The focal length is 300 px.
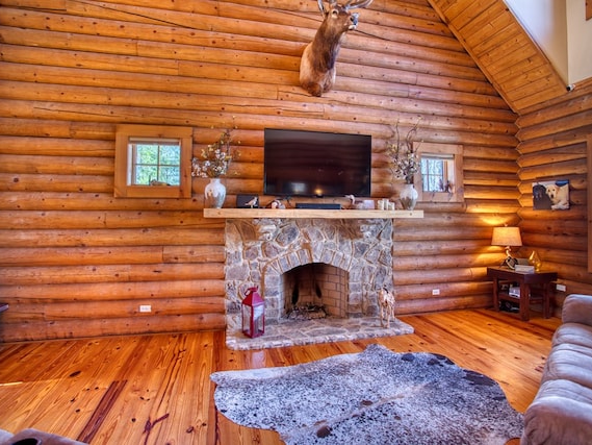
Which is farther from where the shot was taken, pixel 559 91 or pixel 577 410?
pixel 559 91

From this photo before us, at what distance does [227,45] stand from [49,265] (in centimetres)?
327

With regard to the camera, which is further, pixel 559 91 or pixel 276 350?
pixel 559 91

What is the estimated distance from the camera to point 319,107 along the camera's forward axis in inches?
157

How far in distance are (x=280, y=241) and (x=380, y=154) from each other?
184 cm

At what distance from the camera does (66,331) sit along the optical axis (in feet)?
11.2

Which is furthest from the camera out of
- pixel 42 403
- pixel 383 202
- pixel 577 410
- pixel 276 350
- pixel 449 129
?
pixel 449 129

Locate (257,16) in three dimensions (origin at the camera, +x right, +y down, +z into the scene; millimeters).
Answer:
(-479, -2583, 3811)

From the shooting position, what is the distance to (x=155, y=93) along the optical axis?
3584 mm

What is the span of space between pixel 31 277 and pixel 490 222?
239 inches

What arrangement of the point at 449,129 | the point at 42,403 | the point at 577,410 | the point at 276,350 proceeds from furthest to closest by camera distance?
the point at 449,129 > the point at 276,350 > the point at 42,403 > the point at 577,410

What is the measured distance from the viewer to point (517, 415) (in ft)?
6.83

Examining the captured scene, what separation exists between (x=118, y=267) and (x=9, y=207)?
1.26 metres

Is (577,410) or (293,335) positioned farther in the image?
(293,335)

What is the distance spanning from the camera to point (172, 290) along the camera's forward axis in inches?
141

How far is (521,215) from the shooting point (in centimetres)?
473

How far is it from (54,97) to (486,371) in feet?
17.1

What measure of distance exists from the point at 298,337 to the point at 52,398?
2142 mm

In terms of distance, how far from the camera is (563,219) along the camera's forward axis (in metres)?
4.16

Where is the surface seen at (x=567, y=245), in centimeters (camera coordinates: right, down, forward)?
(372, 31, 410)

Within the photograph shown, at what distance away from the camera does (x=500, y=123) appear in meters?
4.69

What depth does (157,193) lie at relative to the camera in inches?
139

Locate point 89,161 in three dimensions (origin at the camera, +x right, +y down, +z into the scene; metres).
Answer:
(-2.33, -0.70, 3.47)
